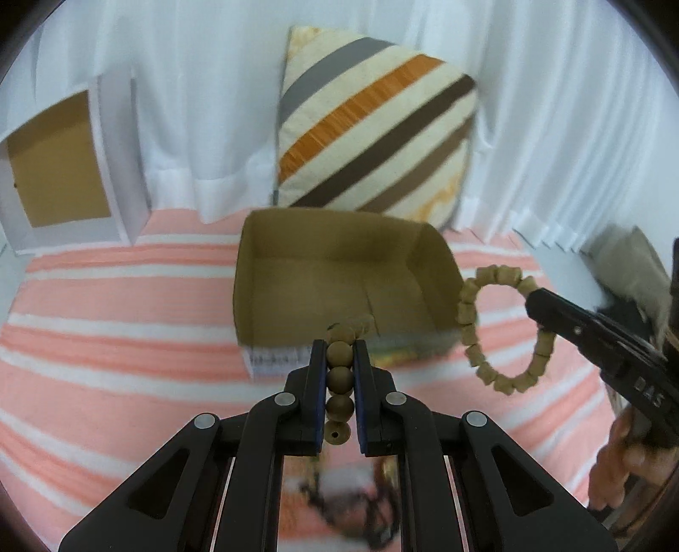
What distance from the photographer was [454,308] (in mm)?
345

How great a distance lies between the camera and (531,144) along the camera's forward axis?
1.318ft

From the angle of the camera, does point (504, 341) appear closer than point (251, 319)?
No

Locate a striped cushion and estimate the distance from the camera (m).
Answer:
[374,123], 0.368 m

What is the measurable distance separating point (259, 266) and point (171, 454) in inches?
13.80

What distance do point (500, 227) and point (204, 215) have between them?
73.3 cm

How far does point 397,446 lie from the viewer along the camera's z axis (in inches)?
2.57

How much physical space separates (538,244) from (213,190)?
93.3 centimetres

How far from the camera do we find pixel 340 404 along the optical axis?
102 millimetres

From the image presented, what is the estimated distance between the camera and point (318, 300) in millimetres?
368

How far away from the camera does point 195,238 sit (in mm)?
410

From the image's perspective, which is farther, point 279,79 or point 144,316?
point 279,79

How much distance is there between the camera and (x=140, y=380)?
23.2cm

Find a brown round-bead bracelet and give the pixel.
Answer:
(339,377)

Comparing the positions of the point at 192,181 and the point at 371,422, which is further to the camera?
the point at 192,181

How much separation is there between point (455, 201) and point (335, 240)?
0.313m

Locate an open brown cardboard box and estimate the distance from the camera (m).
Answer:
[339, 280], 0.404 m

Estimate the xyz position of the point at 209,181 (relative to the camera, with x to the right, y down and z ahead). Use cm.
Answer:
(-21.6, -17.0, 38.5)

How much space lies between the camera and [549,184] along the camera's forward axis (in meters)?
0.557

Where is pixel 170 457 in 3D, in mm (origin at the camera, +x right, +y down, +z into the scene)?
(-45, 48, 49)
